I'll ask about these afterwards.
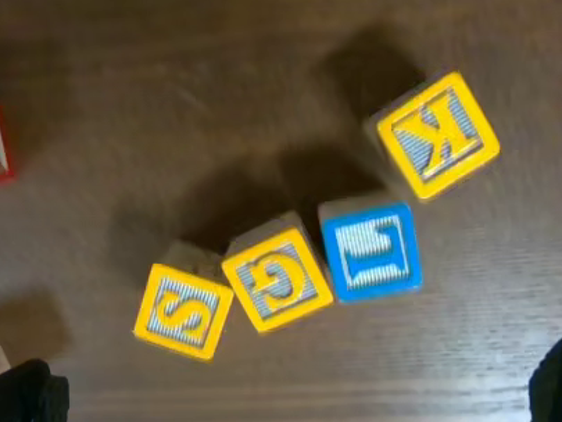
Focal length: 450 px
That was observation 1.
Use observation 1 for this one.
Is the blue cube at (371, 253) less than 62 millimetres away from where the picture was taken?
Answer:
No.
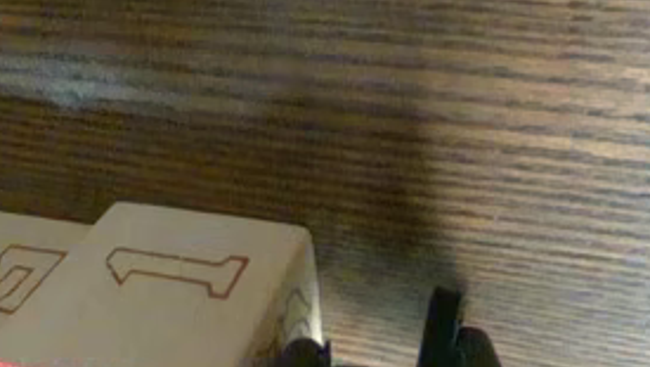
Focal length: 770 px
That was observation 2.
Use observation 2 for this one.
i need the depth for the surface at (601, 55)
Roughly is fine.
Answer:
78 millimetres.
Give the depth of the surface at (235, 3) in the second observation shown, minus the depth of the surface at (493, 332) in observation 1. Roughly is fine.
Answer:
-104 millimetres.
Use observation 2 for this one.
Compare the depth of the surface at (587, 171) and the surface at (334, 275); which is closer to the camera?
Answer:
The surface at (587, 171).
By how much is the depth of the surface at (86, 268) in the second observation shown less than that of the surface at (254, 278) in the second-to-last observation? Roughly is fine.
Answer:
58 millimetres.
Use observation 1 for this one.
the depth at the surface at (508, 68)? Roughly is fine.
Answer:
170 millimetres.
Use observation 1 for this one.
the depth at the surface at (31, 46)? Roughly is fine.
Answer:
172 millimetres.
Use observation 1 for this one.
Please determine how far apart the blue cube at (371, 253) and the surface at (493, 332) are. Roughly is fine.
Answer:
80 millimetres.
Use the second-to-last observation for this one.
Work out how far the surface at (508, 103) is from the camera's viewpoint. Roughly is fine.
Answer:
172 millimetres.
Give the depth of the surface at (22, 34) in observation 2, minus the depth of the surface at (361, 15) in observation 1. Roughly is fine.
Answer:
-68 millimetres.
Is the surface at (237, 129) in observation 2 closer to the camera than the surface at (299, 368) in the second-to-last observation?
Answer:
Yes.
